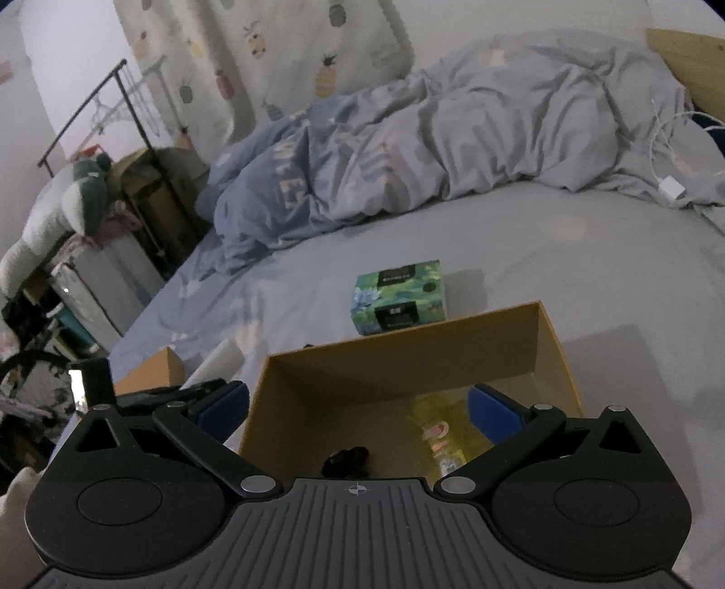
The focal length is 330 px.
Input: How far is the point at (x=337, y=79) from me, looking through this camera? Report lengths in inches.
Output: 41.2
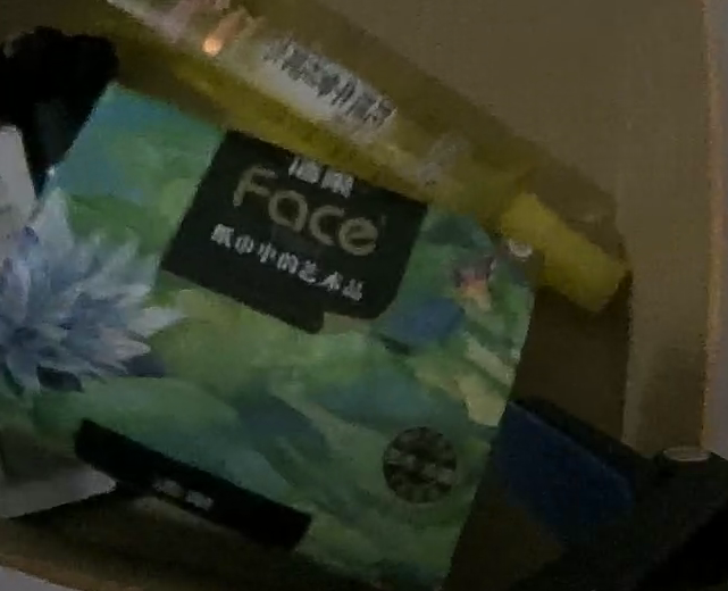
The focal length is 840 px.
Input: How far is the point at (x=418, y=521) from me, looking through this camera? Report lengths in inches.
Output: 8.0
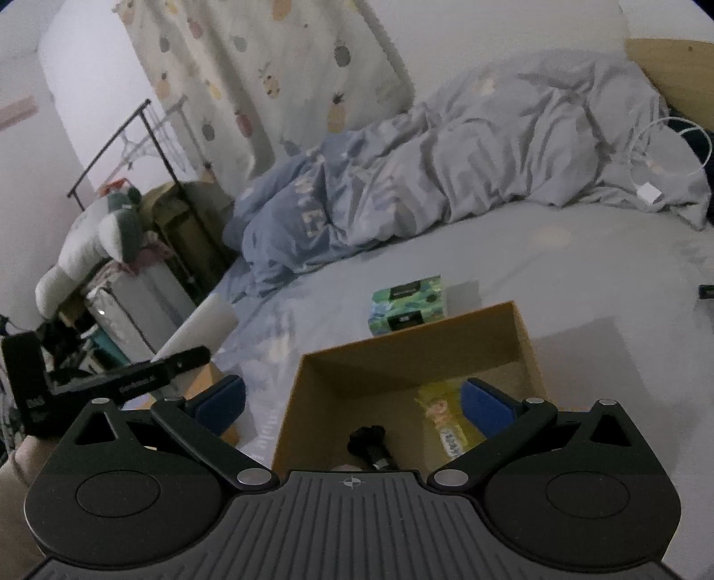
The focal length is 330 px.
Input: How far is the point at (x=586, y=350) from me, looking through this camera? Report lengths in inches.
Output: 15.3
